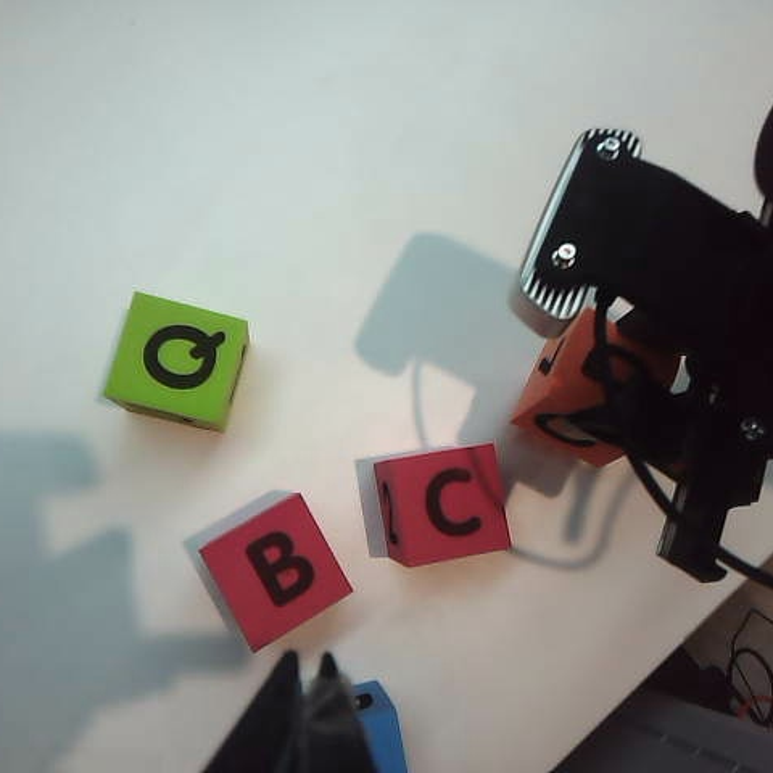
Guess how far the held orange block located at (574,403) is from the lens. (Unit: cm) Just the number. 32.3
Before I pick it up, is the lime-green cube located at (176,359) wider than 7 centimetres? No
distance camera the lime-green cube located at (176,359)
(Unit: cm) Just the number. 32.8
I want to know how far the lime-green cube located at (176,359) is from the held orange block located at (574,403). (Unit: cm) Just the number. 17.8
